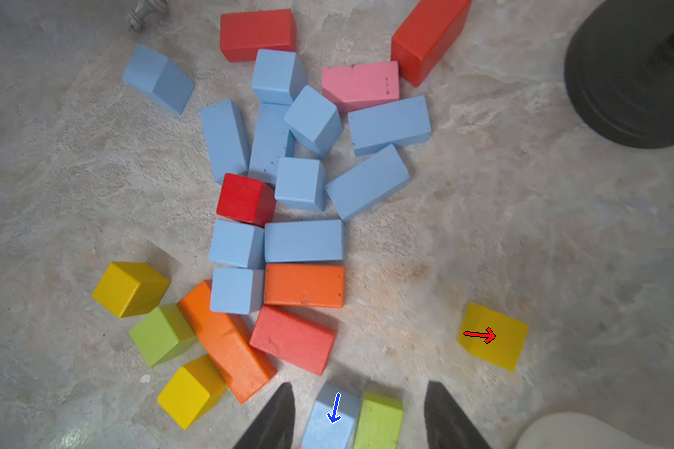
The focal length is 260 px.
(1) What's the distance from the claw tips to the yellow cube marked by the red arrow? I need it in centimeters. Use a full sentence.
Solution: The Euclidean distance from the gripper fingertips to the yellow cube marked by the red arrow is 11.4 cm.
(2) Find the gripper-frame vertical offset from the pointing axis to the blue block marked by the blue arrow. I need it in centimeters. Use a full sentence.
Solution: In the end effector frame, the vertical misalignment between the approach axis and the blue block marked by the blue arrow is 9.0 cm down.
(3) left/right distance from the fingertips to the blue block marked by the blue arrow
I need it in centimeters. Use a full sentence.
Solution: The horizontal offset in the image from the tool tip to the blue block marked by the blue arrow is 1.9 cm to the left.
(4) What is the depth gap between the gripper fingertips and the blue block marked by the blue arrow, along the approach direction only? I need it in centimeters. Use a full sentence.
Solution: Measured along the approach axis, the fingertips are short of the blue block marked by the blue arrow by 4.5 cm.
